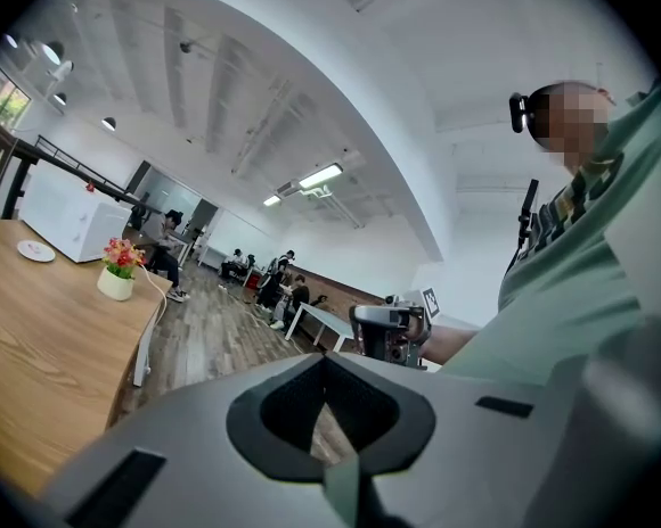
Please report the distance between the lens and the point at (268, 212). In m, please. Answer in JSON. Answer: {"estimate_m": 5.83}
Please report the distance between the lens and the point at (402, 245). In m, please. Answer in JSON. Answer: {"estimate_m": 2.98}
Please report the distance between the lens and the point at (365, 188). In m, please. Answer in JSON. Answer: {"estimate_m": 3.04}
Please report the distance between the lens and the point at (276, 108). In m, please. Answer in JSON. Answer: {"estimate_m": 2.24}
